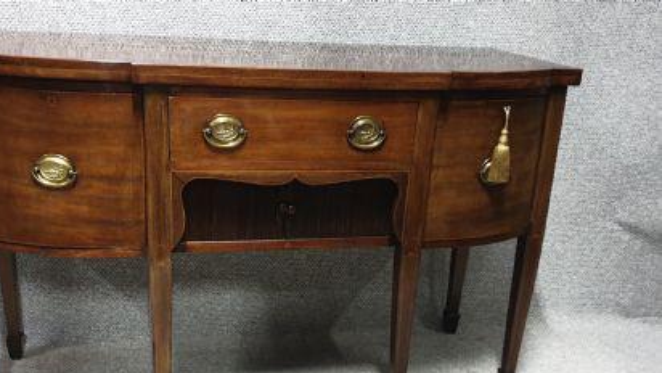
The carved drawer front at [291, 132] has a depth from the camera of 2.68 metres.
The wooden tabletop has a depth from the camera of 2.63 metres.
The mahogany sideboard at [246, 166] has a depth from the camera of 2.68 metres.
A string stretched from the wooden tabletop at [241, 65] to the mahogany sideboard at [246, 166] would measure 0.23 metres.
